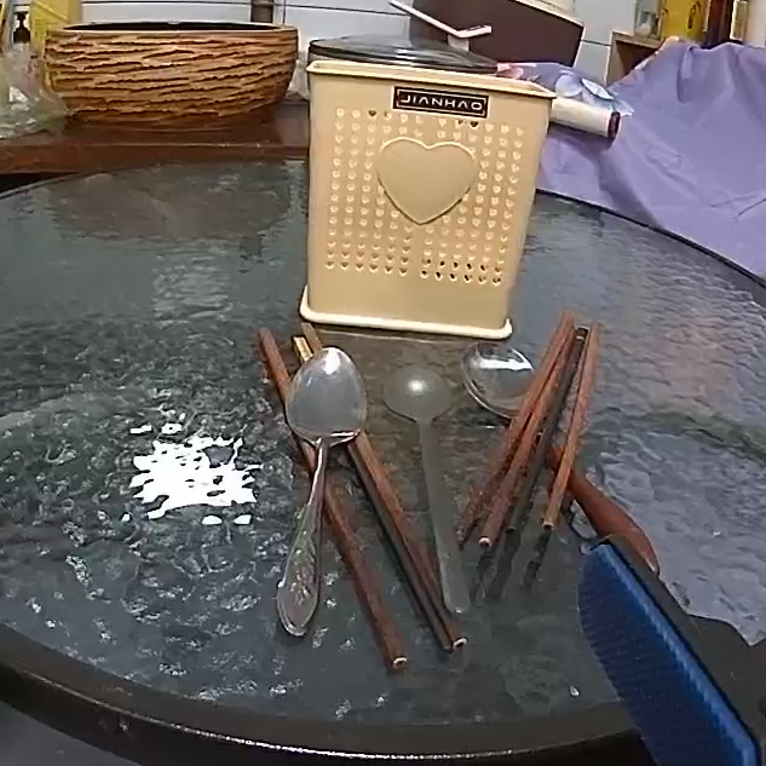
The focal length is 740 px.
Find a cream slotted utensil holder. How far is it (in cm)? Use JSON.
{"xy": [422, 161], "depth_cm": 40.9}
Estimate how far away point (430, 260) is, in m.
0.438
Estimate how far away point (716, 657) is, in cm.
7.3
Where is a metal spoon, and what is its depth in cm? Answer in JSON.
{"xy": [329, 396], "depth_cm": 34.0}
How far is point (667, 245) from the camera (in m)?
0.685
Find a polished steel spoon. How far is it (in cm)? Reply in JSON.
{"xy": [497, 374], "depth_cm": 37.3}
